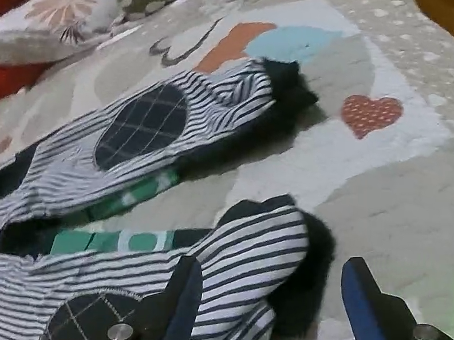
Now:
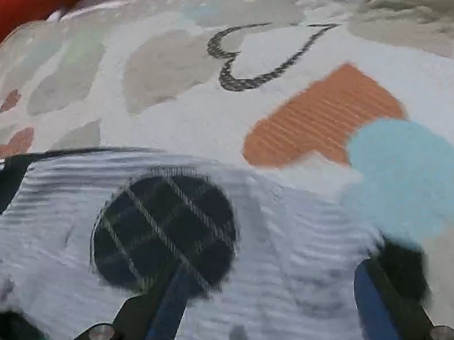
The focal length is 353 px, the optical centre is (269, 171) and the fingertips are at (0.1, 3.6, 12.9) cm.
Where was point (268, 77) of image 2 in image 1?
[192, 50]
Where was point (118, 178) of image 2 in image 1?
[105, 119]
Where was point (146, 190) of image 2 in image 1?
[127, 113]
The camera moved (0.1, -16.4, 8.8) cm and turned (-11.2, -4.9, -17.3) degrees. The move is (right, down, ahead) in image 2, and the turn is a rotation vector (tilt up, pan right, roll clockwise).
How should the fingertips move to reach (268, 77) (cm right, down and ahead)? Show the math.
Match in image 1: (192, 50)
Lens distortion: too large to triangulate
Estimated depth ~ 28.6 cm
Right of the camera ~ -0.1 cm
Down from the camera ~ -7.9 cm
From the fingertips = (right, down, depth) - fingertips = (-0.1, -7.9, 28.6) - (0.1, 3.6, 12.9) = (-0.2, -11.5, 15.7) cm
Between the fingers? no
